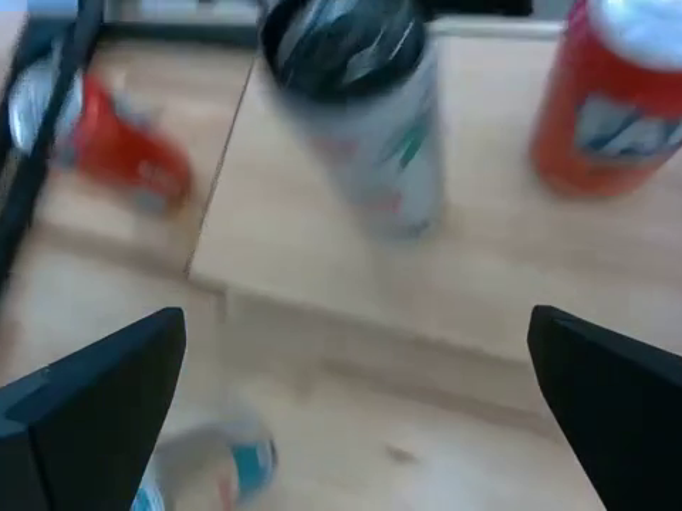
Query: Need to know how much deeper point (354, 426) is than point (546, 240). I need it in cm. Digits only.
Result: 4.1
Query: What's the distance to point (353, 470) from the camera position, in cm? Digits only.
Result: 30.2
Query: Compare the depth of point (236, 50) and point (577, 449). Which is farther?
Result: point (236, 50)
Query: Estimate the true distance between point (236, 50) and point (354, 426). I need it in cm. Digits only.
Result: 32.2
